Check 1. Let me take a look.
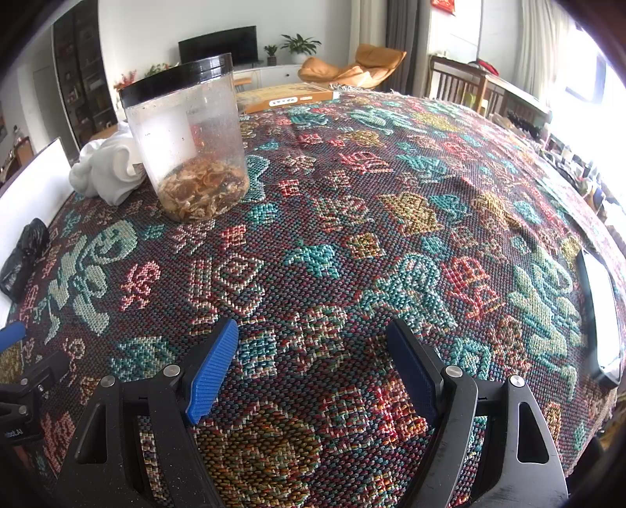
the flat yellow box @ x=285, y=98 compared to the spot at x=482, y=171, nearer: the spot at x=482, y=171
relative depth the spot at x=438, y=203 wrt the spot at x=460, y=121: -205 millimeters
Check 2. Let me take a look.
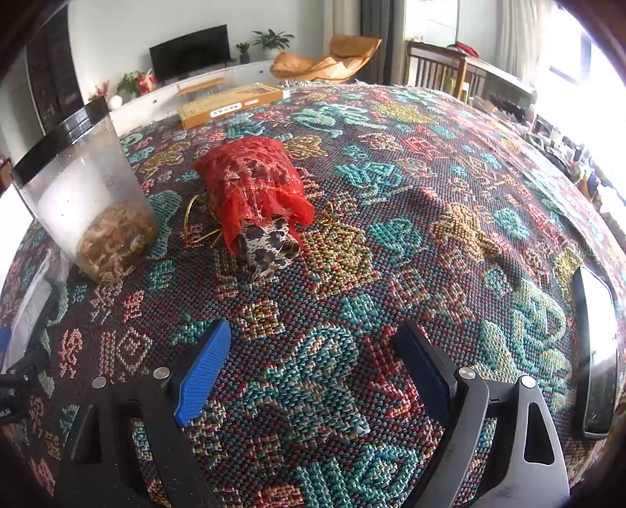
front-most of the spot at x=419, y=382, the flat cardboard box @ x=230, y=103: the spot at x=419, y=382
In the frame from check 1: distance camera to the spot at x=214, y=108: 134 millimeters
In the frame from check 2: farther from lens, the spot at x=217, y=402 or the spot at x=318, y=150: the spot at x=318, y=150
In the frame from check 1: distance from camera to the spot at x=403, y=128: 321 millimeters
